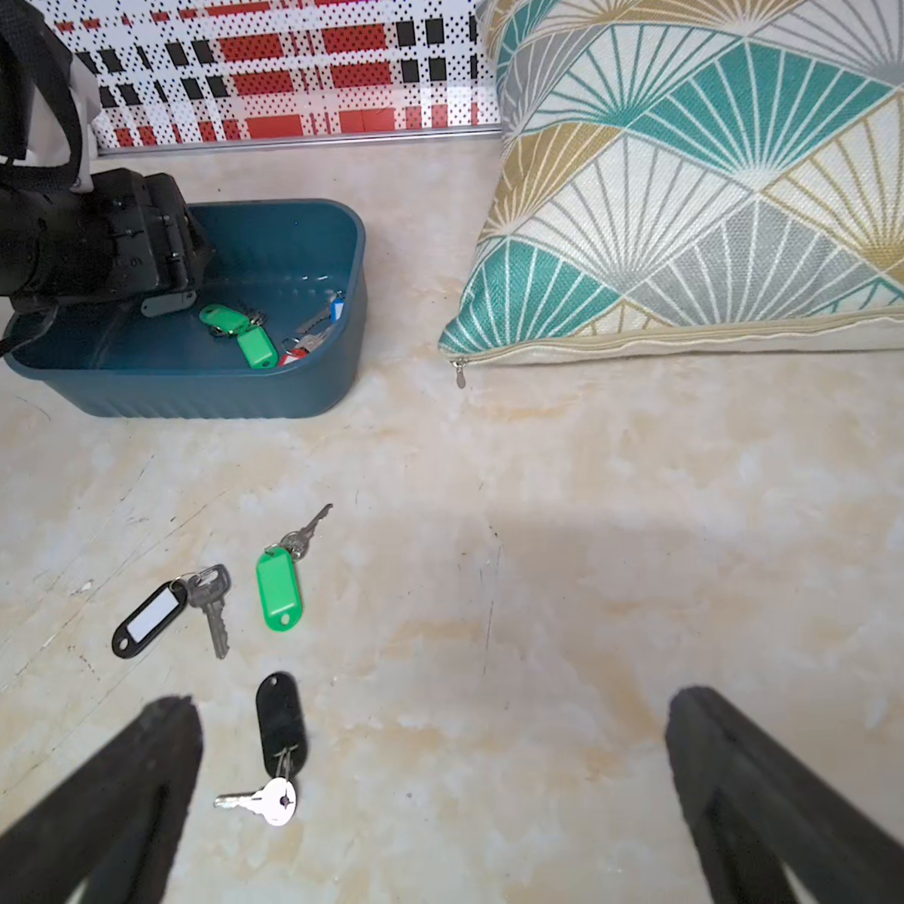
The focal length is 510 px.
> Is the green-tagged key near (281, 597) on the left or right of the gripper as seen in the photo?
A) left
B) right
A
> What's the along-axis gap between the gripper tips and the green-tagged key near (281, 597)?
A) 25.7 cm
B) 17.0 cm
B
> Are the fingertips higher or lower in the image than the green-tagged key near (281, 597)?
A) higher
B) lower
B
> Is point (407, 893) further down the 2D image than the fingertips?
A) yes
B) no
A
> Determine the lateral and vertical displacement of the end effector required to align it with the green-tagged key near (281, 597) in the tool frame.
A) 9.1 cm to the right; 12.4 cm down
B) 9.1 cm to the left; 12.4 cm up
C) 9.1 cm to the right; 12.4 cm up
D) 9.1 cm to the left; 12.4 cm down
D
